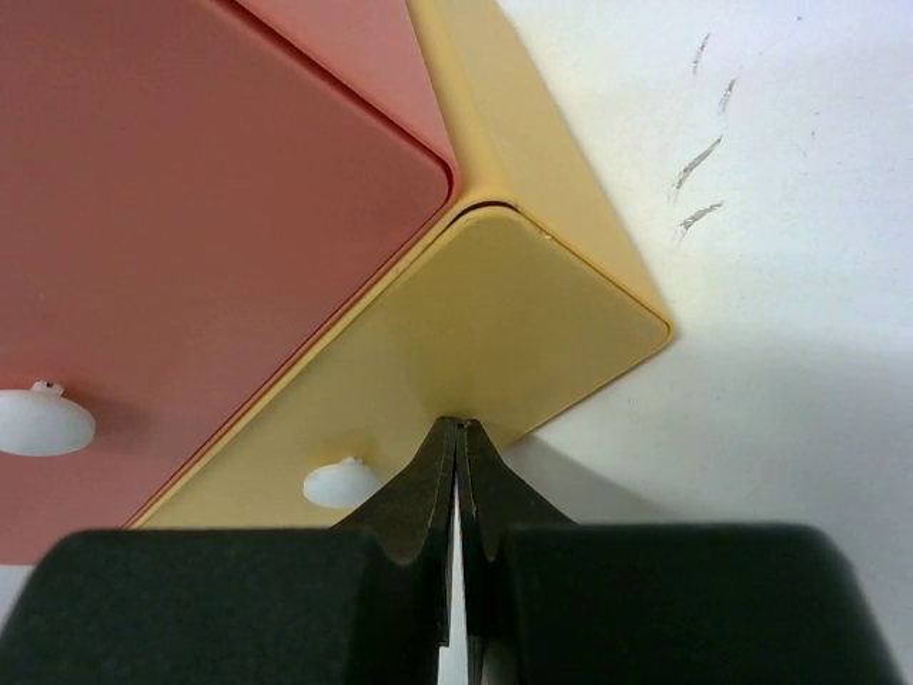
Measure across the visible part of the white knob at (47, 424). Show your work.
True span ≈ 1.6 cm
Edge pixels: (47, 383), (47, 455)
Span in the image = 455 − 383 = 72 px
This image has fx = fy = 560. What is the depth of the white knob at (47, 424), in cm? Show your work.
Distance from the camera = focal length × true span ÷ span in the image = 560 × 1.6 ÷ 72 = 12.4 cm
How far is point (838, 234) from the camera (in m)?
0.121
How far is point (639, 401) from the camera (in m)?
0.143
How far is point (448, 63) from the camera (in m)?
0.124
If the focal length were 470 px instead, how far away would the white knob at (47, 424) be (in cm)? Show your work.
Distance from the camera = focal length × true span ÷ span in the image = 470 × 1.6 ÷ 72 = 10.4 cm
